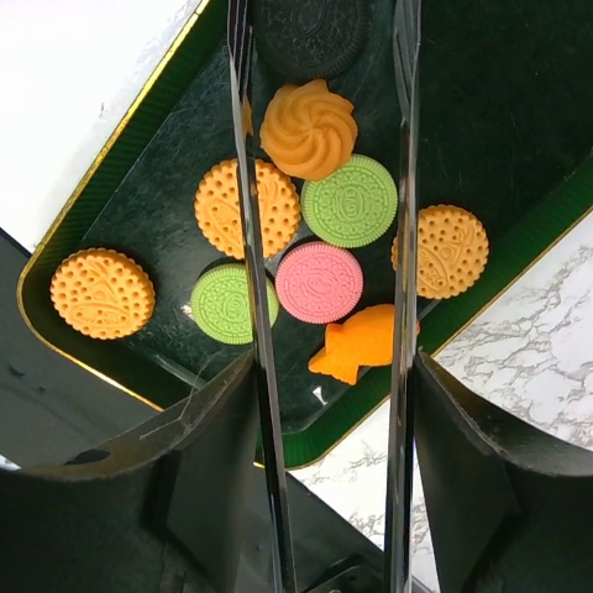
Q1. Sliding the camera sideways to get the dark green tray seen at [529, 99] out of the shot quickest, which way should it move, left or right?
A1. left

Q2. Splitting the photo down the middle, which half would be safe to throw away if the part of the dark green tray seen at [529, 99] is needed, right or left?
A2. left

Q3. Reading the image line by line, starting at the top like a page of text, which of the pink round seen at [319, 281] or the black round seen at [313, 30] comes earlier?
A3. the black round

